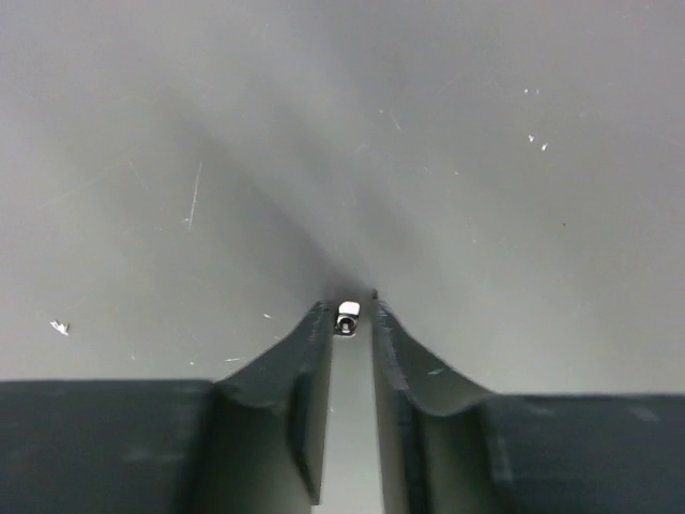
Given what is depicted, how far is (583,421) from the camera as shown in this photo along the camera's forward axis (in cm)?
3.2

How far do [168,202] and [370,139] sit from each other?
0.07 meters

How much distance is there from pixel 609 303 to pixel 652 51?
0.08m

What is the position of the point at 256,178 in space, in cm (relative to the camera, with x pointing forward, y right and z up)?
(13.6, -3.0, 2.6)

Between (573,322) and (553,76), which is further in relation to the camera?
(573,322)

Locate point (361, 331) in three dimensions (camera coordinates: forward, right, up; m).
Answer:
(0.151, 0.005, -0.026)

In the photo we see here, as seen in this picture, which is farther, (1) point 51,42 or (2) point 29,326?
(2) point 29,326

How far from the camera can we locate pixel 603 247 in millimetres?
141

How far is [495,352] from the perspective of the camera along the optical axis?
152 millimetres

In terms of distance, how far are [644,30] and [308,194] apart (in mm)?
112

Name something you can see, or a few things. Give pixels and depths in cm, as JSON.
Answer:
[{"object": "tiny silver nut", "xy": [347, 317], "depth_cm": 14.8}]

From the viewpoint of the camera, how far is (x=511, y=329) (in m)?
0.15

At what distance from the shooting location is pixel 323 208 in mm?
139

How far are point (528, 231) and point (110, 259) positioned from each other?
143 mm

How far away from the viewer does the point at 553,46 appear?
12.5 cm

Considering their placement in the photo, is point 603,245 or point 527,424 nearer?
point 527,424

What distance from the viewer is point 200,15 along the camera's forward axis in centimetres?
12.4

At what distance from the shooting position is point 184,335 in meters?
0.15
